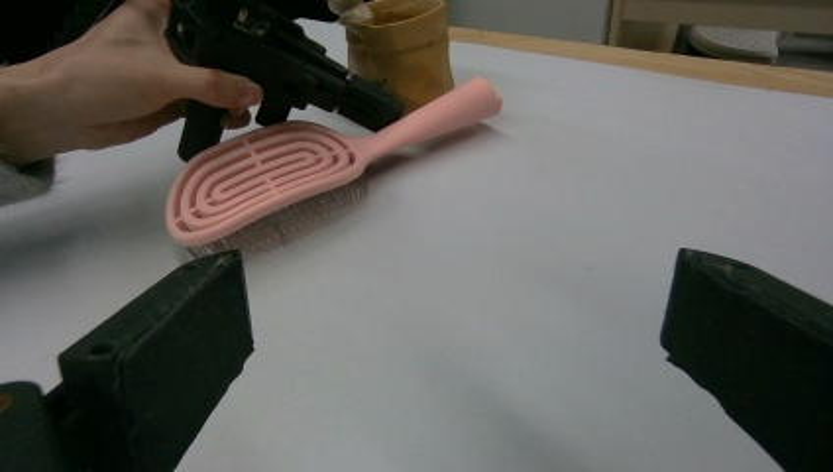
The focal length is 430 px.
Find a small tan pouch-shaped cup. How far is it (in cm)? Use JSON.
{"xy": [397, 44], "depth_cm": 28.6}
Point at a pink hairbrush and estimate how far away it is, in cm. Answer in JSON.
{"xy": [289, 162], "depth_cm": 25.1}
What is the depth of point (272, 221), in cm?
26.6
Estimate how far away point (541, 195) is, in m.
0.24
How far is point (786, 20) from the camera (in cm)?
105.9
